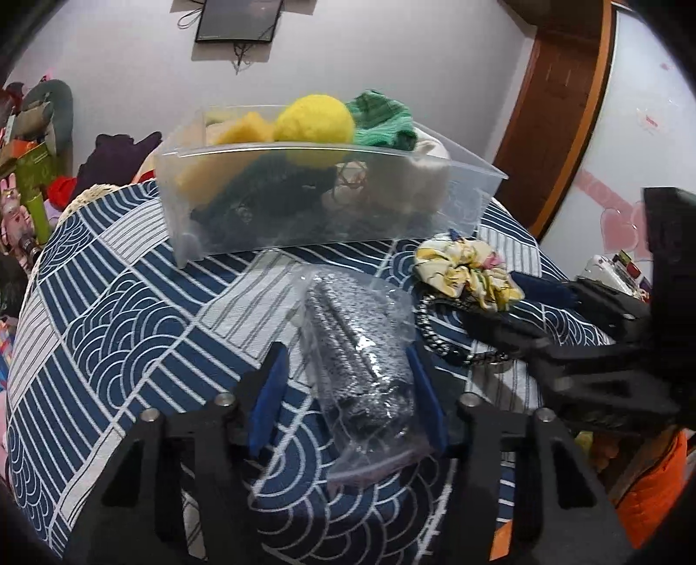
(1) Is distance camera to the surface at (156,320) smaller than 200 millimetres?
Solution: yep
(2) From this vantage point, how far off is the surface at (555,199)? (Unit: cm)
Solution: I'd say 96.2 centimetres.
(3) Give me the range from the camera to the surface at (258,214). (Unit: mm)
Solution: 146 millimetres.
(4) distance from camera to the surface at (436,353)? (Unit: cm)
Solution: 13.7 centimetres, roughly.
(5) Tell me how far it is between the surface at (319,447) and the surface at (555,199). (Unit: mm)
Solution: That's roughly 1413 millimetres.
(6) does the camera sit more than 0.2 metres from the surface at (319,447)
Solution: nope
